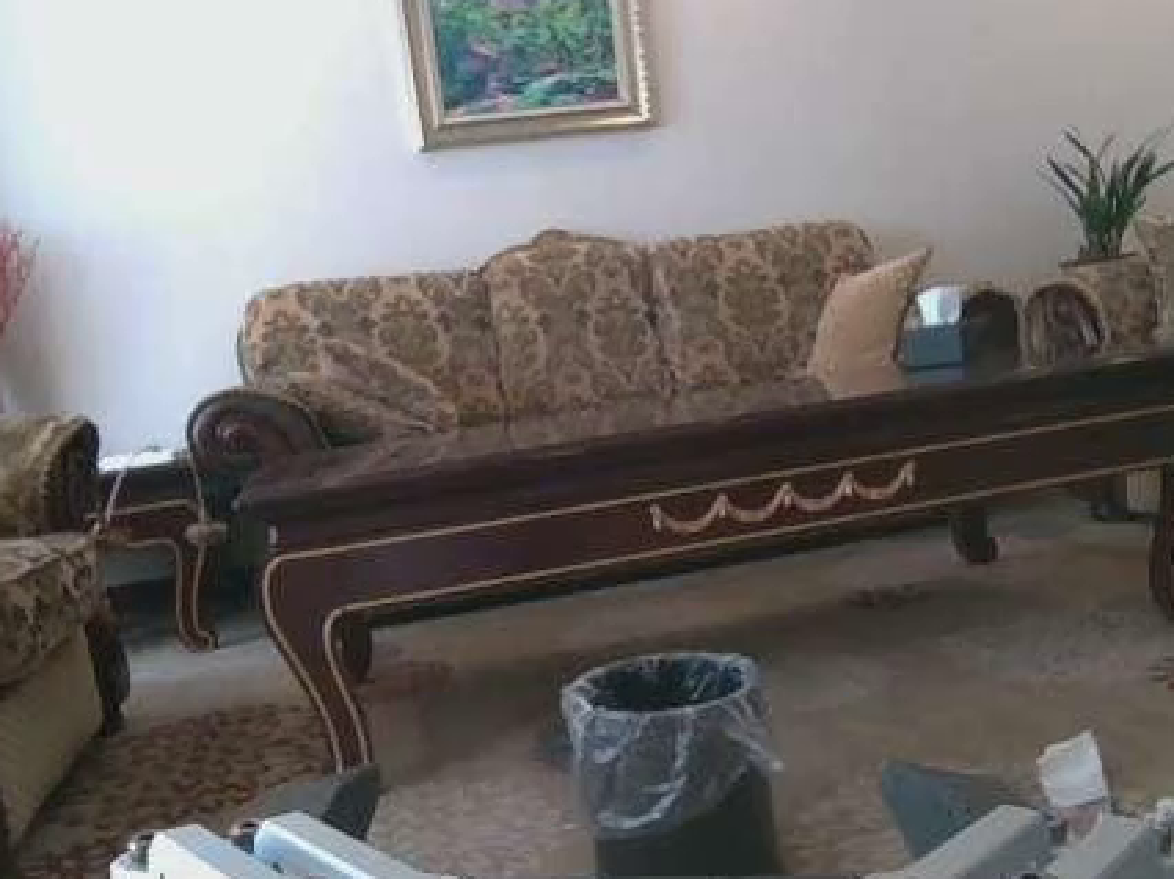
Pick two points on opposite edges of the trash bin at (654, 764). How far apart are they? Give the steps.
True size ≈ 21.9 cm
Endpoints: (574, 764), (778, 764)
Size in pixels = 778 − 574 = 204 px
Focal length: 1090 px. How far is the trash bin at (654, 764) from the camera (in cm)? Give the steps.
Depth = focal length × true size / size in pixels = 1090 × 21.9 / 204 = 117.0 cm
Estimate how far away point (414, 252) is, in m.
3.596
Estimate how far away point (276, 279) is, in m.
3.521
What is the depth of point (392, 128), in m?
3.525
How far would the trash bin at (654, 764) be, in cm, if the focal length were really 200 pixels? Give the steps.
Depth = focal length × true size / size in pixels = 200 × 21.9 / 204 = 21.5 cm
